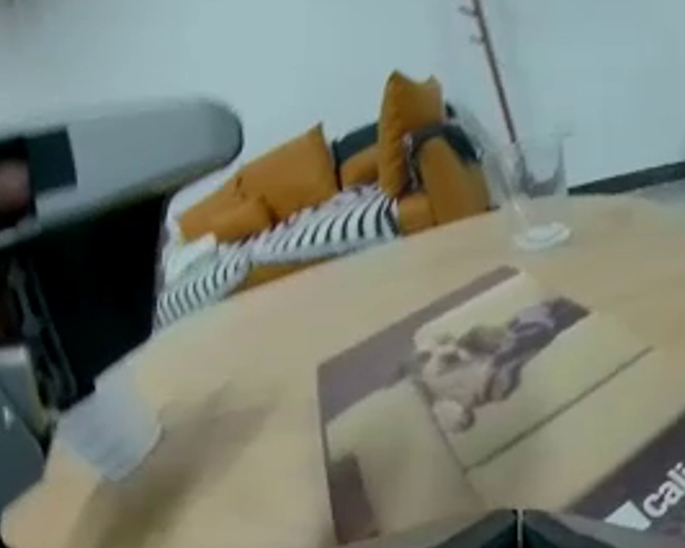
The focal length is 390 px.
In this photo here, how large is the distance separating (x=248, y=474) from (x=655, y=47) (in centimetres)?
196.8

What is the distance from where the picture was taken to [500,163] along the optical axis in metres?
0.367

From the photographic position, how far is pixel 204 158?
0.149 meters

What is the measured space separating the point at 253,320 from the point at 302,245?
0.952 meters

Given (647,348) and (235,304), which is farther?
(235,304)

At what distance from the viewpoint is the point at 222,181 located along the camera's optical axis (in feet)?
7.486

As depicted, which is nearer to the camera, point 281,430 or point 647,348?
point 647,348

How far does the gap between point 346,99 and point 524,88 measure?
0.825 m

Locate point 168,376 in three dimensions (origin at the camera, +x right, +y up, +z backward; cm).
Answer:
(-24.2, -13.2, -55.2)

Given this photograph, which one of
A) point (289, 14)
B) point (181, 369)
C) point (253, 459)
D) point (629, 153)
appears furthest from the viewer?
point (289, 14)

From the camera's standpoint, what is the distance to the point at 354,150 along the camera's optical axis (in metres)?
1.867

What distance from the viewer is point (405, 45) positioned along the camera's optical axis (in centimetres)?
165.7

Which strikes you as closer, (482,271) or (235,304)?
(482,271)

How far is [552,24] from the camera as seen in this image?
1354 millimetres

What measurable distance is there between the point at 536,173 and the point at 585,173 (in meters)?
1.571

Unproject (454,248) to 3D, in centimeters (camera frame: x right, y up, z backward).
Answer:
(12.6, 3.1, -44.4)

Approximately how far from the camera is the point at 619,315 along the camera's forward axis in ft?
0.668

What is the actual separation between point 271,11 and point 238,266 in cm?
120.6

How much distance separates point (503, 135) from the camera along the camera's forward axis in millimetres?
1645

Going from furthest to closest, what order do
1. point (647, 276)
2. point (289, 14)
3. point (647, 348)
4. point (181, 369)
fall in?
point (289, 14), point (181, 369), point (647, 276), point (647, 348)

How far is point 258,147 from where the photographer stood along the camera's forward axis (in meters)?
2.167

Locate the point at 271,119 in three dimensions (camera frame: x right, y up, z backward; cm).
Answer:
(-38.8, 77.3, -207.0)

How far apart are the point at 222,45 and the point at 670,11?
2.100 metres
